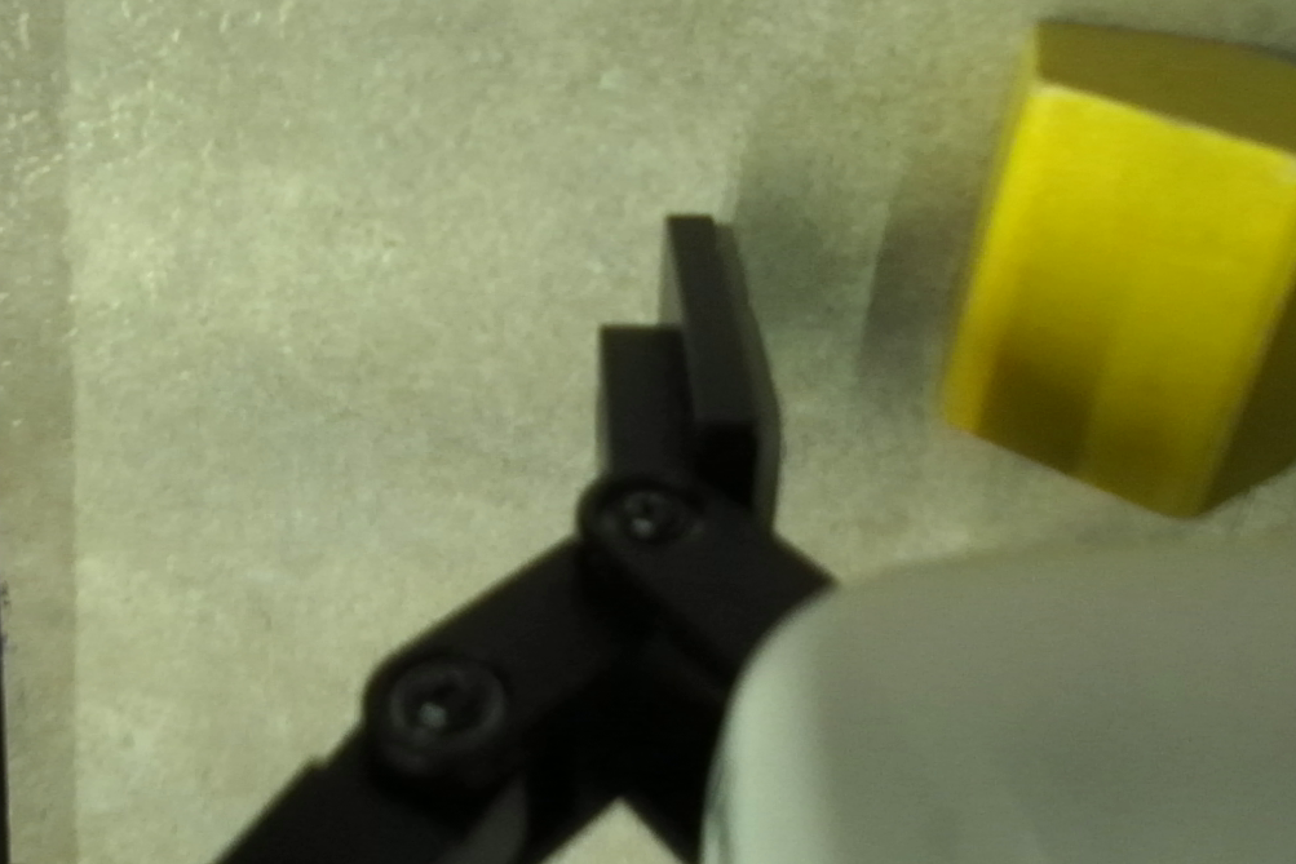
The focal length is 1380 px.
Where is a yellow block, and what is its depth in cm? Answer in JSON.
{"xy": [1211, 177], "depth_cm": 12.9}
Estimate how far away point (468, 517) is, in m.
0.188
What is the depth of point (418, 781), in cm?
9.3
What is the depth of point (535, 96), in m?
0.163
